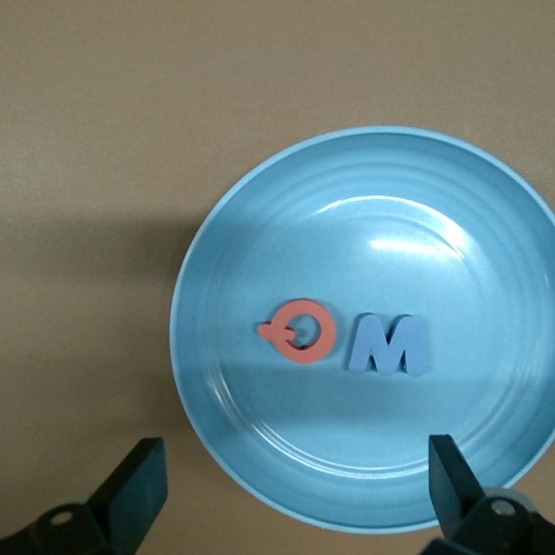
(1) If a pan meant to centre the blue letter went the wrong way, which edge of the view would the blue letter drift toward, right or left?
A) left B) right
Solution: B
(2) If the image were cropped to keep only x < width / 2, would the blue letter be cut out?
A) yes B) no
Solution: A
